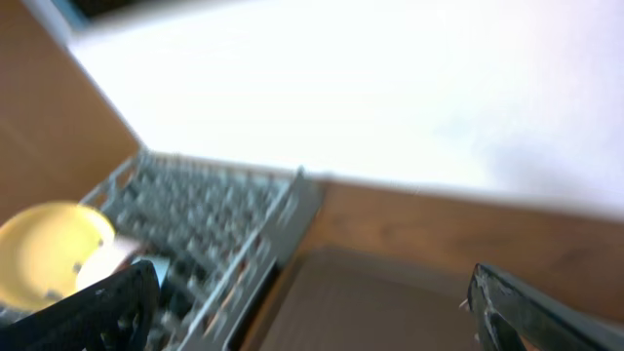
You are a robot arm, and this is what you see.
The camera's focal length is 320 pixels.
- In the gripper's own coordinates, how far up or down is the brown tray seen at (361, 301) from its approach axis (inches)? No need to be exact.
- Go 11 inches down.
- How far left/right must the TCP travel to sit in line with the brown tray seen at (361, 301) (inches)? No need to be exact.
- Something like 3 inches right.
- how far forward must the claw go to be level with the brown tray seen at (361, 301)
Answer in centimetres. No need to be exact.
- 26 centimetres forward.
